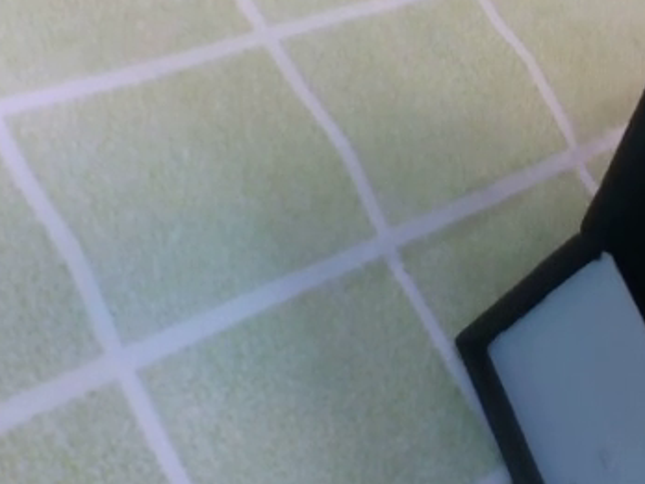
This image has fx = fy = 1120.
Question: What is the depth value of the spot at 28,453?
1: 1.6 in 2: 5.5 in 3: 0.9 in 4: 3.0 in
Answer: 2: 5.5 in

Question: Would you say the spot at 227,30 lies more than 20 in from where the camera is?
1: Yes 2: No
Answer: 2: No

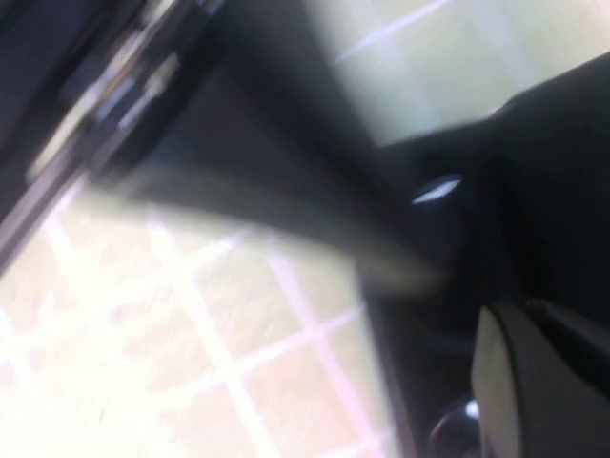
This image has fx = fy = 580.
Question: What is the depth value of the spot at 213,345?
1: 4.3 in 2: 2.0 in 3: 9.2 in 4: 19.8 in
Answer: 3: 9.2 in

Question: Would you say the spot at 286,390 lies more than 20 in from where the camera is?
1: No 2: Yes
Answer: 1: No

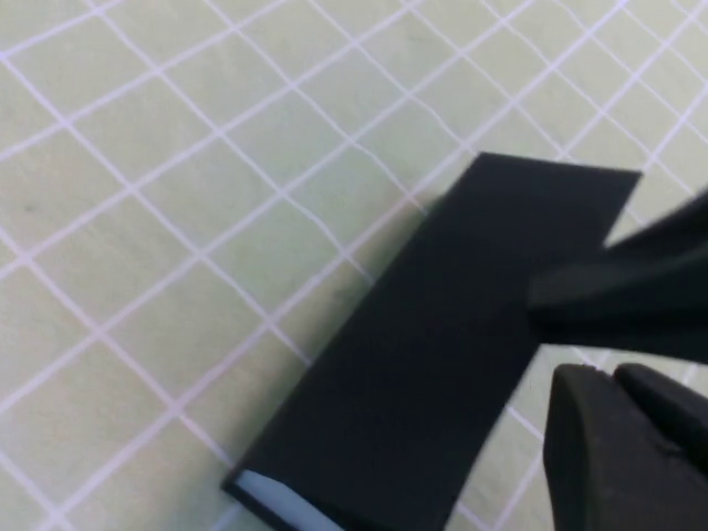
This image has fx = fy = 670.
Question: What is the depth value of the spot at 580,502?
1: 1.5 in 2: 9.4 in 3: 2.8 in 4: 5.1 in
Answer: 3: 2.8 in

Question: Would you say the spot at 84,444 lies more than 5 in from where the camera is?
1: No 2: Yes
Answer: 2: Yes

